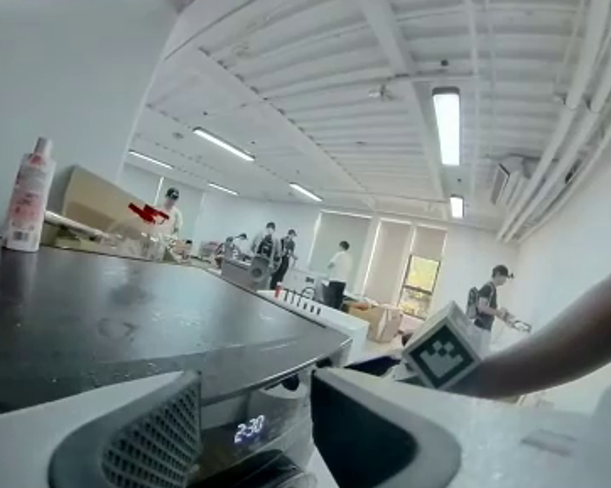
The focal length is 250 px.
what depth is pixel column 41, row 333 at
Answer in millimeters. 146 millimeters
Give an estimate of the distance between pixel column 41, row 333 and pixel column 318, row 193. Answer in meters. 4.728 meters
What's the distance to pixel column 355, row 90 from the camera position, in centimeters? 229.7 centimeters
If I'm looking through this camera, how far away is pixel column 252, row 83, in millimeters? 2483 millimeters
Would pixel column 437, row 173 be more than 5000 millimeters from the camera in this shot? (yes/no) No
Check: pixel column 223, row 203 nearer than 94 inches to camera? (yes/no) No
